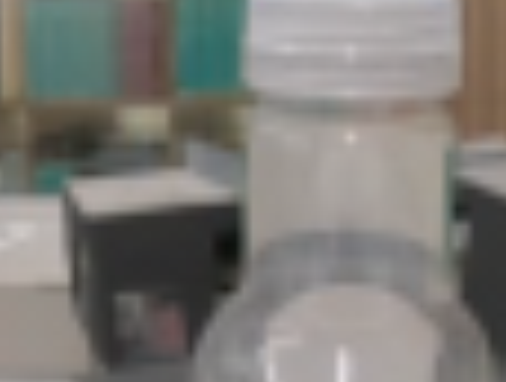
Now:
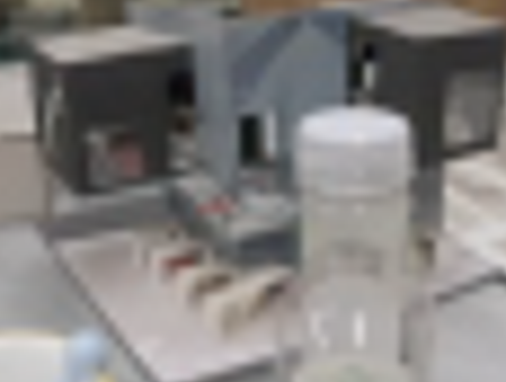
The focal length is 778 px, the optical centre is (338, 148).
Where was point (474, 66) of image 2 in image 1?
out of view
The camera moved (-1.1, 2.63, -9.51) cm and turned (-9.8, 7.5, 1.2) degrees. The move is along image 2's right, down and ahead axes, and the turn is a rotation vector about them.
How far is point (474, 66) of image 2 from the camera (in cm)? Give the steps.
In image 1: out of view, so can't triangulate
Depth by eye ≈ 52.4 cm
